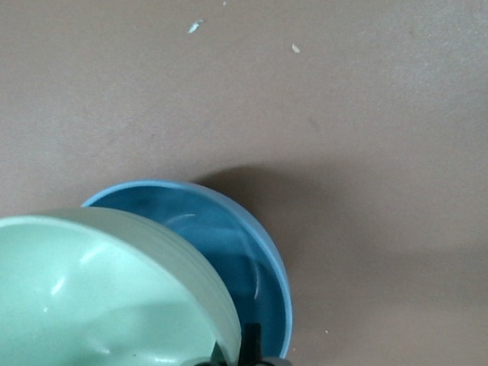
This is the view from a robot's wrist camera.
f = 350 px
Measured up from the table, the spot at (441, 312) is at 0.0 centimeters.
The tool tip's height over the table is 6.5 centimeters.
